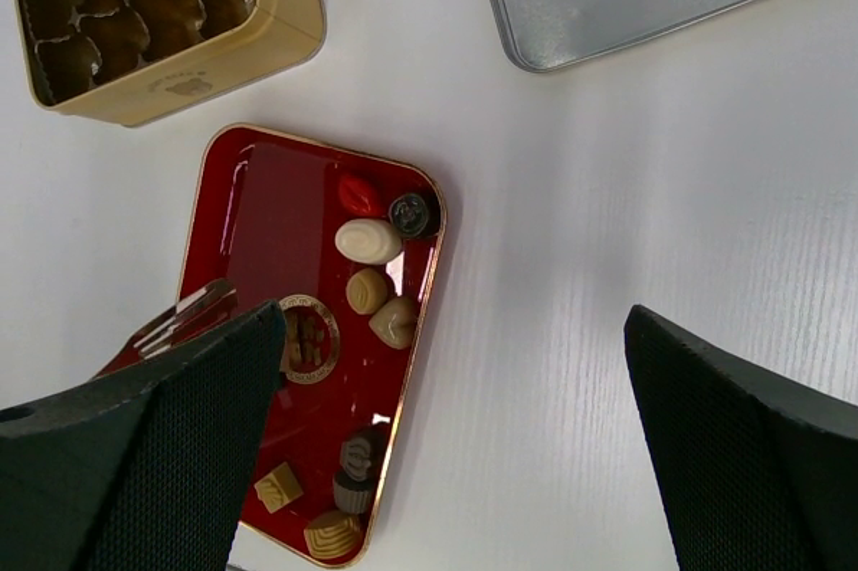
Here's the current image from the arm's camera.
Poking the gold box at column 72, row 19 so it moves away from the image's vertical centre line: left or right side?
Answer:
right
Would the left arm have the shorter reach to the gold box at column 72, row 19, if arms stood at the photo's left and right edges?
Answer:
yes
